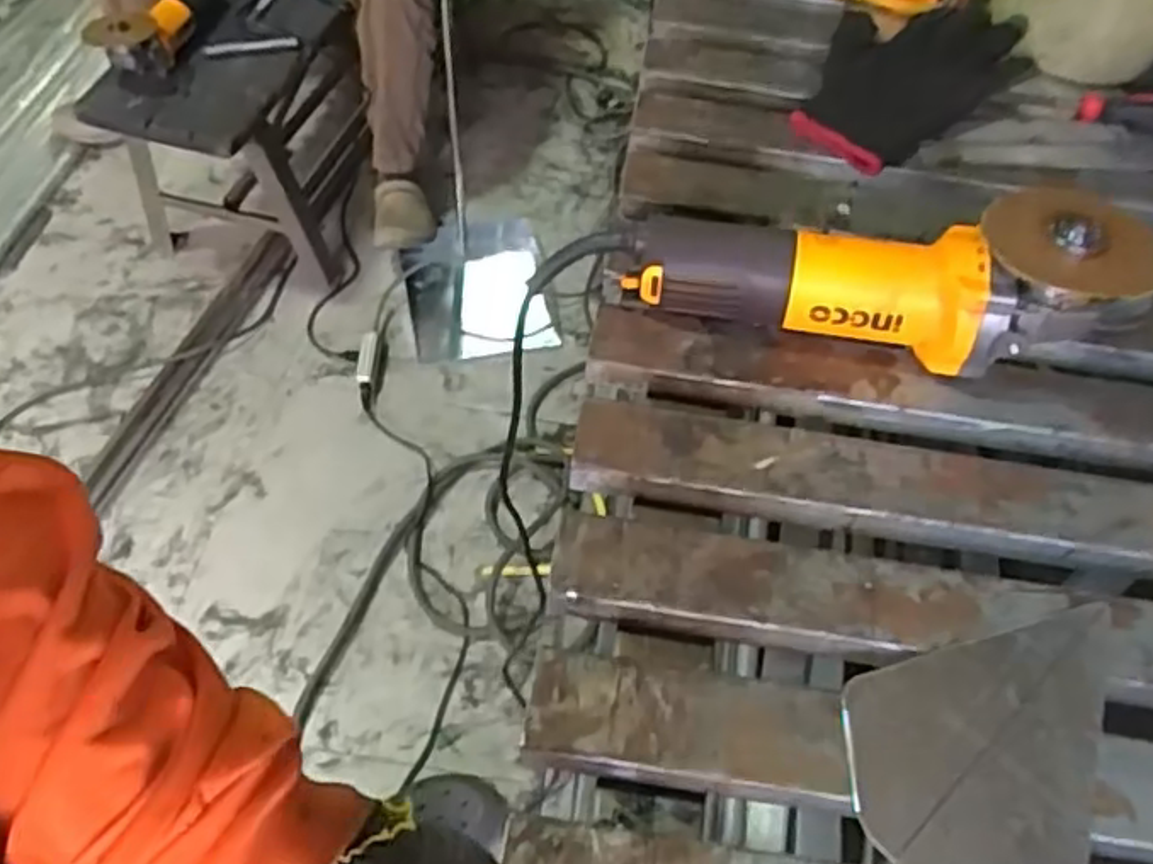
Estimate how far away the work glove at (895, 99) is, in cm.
72.8
